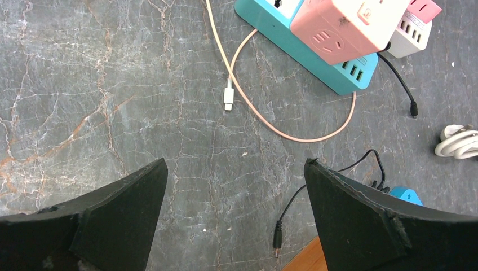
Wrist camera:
To back away from the teal power strip at (345, 76), should the gripper move toward the right or left side of the image?
A) right
B) left
B)
To bring the teal power strip at (345, 76) and the gripper together by moving only the gripper, which way should it go in the camera view: left or right?
A) left
B) right
B)
To make more packing room between the gripper and the black plug at (278, 231), which direction should the black plug at (278, 231) be pushed, as seen from the camera, left or right?
A) left
B) right
B)
Ranking the objects by how close they appear to the image's bottom edge, closest first, does the teal power strip at (345, 76) rank above the black plug at (278, 231)?
A) yes
B) no
B)
